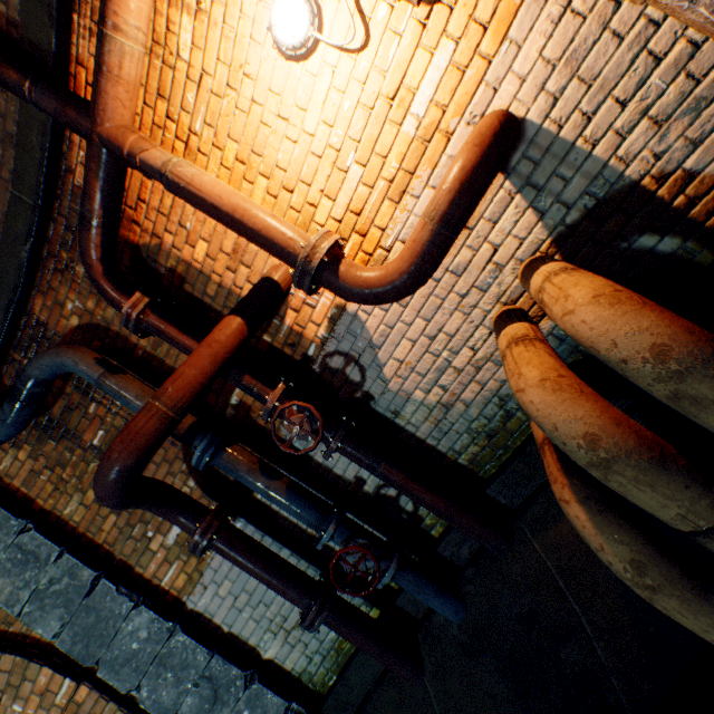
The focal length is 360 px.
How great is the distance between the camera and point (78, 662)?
123 inches

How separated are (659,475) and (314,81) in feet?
7.90

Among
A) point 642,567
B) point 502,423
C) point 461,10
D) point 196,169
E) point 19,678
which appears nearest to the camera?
point 642,567

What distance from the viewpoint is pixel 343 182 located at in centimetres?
219

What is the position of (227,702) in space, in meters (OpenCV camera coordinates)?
(-1.06, 2.83, 2.92)

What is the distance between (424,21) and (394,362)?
1.85m

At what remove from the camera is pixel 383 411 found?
2678 mm

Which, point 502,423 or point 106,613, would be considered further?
point 106,613

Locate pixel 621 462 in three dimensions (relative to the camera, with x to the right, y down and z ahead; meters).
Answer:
(0.80, 0.32, 1.07)

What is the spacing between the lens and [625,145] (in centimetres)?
170

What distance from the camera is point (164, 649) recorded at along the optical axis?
2.96 meters

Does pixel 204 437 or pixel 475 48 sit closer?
pixel 475 48

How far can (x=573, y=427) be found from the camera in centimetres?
114

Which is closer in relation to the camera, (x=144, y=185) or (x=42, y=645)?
(x=144, y=185)

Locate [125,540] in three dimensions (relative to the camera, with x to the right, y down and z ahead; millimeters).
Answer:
(-2068, 1640, 3189)

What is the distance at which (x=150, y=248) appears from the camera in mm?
2736

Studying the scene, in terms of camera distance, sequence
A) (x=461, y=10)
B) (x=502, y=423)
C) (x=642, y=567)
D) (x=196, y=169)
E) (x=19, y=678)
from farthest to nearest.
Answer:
1. (x=19, y=678)
2. (x=502, y=423)
3. (x=196, y=169)
4. (x=461, y=10)
5. (x=642, y=567)

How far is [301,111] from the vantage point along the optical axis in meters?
2.10

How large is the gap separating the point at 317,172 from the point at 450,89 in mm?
850

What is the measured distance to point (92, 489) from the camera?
10.5ft

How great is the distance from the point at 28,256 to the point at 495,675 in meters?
4.50

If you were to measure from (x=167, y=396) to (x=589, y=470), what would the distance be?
203cm

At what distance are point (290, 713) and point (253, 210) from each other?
3.84 meters
